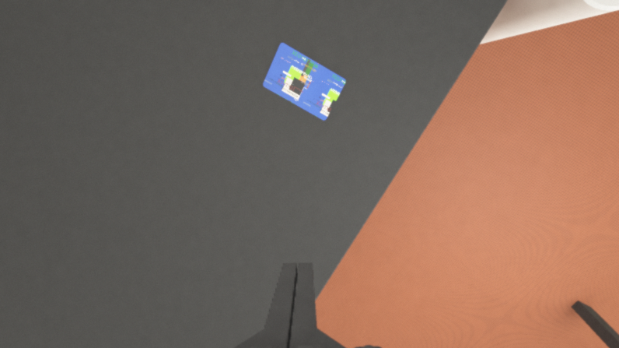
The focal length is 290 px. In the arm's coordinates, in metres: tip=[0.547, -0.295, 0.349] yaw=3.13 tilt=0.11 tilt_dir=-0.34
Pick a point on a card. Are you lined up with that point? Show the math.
Card: at (303, 82)
Going straight down, the gripper lands at: (338, 134)
Gap right in the image ≈ -0.042 m
Gap up in the image ≈ 0.063 m
Image right, in the arm's axes = (cos(yaw), sin(yaw)) = (cos(3.13), sin(3.13)) = (-1.000, 0.012)
Image up, in the arm's axes = (-sin(yaw), cos(yaw)) = (-0.012, -1.000)
Move = gap right × image right + gap up × image up = -0.042 × (-1.000, 0.012) + 0.063 × (-0.012, -1.000) = (0.041, -0.064) m
New position = tip + move = (0.547, -0.295) + (0.041, -0.064) = (0.588, -0.359) m
Length of the move = √(0.041² + (-0.064)²) = 0.076 m
Lined up (within 0.02 m)? 0.076 ≥ 0.02, so no
